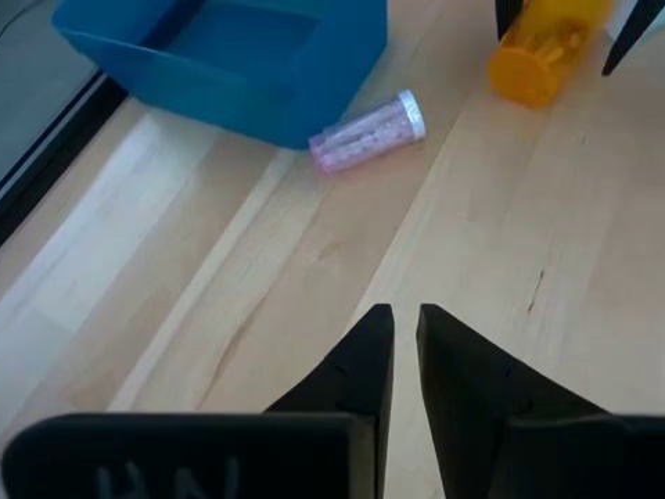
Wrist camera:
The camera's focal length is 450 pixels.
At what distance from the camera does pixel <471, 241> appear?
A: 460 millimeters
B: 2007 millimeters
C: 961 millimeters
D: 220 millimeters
D
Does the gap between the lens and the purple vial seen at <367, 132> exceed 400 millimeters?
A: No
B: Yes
A
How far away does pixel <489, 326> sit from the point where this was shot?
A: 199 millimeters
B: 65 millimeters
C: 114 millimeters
A
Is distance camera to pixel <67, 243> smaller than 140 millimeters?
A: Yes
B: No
B
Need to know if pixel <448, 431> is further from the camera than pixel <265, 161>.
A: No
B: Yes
A
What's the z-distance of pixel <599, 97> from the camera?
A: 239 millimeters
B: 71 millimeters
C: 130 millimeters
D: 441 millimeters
A
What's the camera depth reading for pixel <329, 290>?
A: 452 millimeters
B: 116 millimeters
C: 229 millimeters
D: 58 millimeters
C
